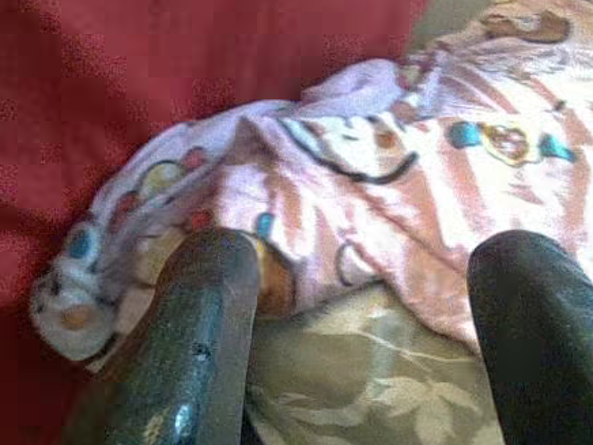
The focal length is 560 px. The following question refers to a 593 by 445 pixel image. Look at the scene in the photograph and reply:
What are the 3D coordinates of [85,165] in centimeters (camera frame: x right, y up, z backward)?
(-20.6, 5.5, -54.4)

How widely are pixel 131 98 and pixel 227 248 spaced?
0.478m

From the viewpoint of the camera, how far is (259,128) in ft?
1.809

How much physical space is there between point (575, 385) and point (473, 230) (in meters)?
0.482

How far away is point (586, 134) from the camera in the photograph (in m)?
0.622

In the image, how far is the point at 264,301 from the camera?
0.478 metres

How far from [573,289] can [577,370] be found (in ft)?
0.049

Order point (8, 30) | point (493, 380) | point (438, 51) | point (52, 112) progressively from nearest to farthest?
point (493, 380)
point (8, 30)
point (52, 112)
point (438, 51)

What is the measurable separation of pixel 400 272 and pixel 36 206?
13.29 inches

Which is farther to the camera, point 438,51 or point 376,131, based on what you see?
point 438,51

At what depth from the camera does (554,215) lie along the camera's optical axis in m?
0.550

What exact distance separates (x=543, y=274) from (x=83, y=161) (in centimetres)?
52.3

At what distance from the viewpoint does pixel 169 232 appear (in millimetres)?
539

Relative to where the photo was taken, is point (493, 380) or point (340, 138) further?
point (340, 138)

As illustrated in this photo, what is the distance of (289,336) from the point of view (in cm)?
50.9

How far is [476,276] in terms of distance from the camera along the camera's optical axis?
0.101m

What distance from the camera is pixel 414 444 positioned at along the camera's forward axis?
45.0cm

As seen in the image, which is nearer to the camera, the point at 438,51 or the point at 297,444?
the point at 297,444

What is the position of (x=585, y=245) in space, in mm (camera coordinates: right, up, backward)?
(283, -23, -524)

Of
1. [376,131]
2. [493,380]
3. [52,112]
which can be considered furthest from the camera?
[376,131]

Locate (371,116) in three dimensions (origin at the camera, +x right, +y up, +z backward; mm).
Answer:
(83, 119, -616)

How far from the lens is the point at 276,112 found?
69.7 cm

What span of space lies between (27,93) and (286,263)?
242 millimetres
